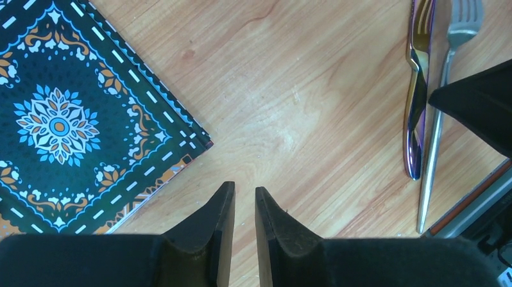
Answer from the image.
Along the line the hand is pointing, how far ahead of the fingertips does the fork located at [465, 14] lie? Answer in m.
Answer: 0.136m
